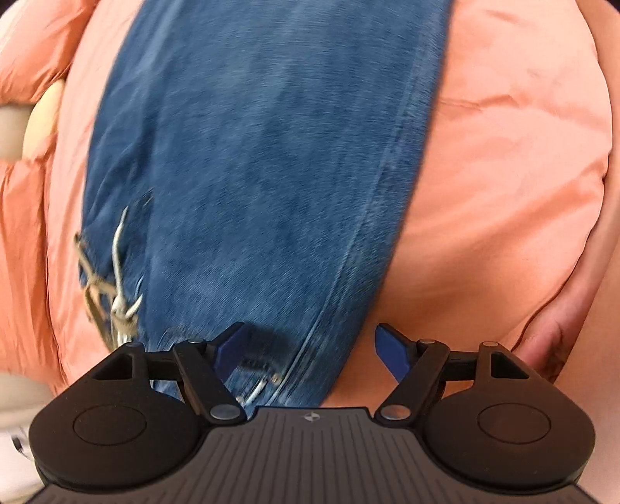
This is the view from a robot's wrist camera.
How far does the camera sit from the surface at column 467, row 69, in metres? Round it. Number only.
0.11
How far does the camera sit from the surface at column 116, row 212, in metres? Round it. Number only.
0.25
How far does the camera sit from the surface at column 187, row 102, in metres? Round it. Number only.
0.18
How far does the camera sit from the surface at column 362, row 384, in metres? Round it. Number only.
0.15
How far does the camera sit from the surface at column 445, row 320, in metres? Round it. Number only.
0.13
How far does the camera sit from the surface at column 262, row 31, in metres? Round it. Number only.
0.15
